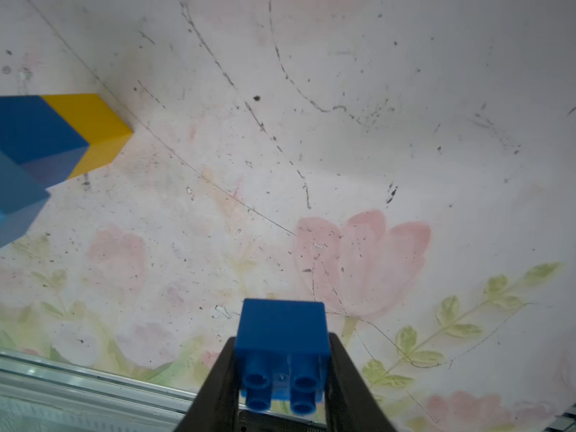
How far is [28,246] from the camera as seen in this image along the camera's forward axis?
0.693ft

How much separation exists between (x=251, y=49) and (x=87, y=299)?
26.4 centimetres

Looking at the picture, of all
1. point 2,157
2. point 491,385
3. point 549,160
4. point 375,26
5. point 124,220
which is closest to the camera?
point 2,157

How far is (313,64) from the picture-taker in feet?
0.465

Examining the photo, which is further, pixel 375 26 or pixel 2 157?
pixel 375 26

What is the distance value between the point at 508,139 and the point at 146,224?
0.853 ft

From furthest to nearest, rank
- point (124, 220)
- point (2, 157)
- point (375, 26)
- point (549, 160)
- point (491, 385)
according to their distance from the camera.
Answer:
point (491, 385), point (124, 220), point (549, 160), point (375, 26), point (2, 157)

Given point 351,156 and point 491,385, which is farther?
point 491,385

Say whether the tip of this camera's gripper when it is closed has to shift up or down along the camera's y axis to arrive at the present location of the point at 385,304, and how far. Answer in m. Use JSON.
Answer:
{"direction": "down", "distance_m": 0.023}

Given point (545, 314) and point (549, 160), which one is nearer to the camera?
point (549, 160)

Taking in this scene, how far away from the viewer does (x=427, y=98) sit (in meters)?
0.146

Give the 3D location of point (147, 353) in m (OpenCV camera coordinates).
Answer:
(-0.156, 0.142, 0.265)

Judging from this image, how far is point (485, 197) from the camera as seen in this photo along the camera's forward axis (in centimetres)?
17.0

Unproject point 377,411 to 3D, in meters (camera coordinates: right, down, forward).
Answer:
(0.022, 0.046, 0.063)

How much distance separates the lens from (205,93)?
0.151 m

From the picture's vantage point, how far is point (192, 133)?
162 mm

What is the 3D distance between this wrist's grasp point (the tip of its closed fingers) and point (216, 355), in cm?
19.9

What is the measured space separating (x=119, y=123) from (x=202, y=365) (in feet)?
0.788

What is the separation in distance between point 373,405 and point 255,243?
14.2cm

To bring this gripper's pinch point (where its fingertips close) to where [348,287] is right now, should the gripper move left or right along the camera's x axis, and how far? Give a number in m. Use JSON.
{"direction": "right", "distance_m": 0.054}

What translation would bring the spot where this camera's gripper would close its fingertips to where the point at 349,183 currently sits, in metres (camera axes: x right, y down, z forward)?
(0.046, -0.070, 0.075)

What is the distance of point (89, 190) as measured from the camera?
7.24 inches

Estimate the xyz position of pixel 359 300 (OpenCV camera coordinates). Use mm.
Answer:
(62, 68, 215)

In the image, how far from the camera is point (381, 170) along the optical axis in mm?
166

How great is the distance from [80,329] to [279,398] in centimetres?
28.3

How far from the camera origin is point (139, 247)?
0.204 meters

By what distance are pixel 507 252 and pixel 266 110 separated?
200mm
